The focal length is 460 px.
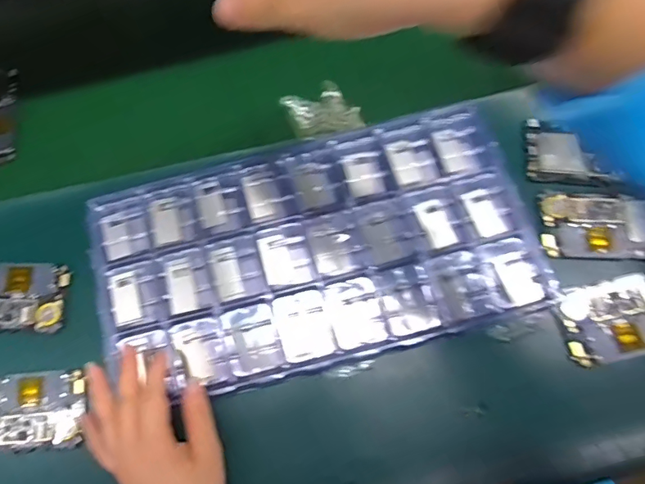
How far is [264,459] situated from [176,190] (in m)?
0.26

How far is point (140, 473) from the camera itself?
0.31m

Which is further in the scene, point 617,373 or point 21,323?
point 617,373

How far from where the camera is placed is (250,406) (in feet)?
1.39

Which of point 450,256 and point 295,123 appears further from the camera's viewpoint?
point 295,123

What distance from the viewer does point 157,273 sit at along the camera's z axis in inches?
16.05

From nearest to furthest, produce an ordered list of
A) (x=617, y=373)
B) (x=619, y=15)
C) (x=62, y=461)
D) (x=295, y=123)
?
(x=619, y=15) < (x=62, y=461) < (x=295, y=123) < (x=617, y=373)

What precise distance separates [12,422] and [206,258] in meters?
0.22

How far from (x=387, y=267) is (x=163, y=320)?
8.07 inches

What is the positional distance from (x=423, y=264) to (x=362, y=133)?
0.14 meters

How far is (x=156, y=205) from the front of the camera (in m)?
0.42

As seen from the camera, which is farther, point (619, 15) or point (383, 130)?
point (383, 130)

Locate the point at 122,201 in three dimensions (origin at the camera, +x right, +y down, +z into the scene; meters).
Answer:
(-0.192, -0.040, 0.422)

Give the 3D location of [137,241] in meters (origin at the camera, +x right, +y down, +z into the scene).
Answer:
(-0.174, -0.001, 0.416)

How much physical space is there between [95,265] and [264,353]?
17.5cm

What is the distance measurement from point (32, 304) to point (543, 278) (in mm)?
467

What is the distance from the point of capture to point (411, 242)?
0.43m

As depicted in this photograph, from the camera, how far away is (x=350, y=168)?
45.2 centimetres

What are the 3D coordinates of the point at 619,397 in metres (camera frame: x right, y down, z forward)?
(0.333, 0.176, 0.573)

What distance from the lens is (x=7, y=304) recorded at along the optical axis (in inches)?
16.13

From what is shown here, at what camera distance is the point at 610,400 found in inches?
22.84

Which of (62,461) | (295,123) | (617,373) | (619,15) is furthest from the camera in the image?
(617,373)

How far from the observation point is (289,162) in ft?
1.45
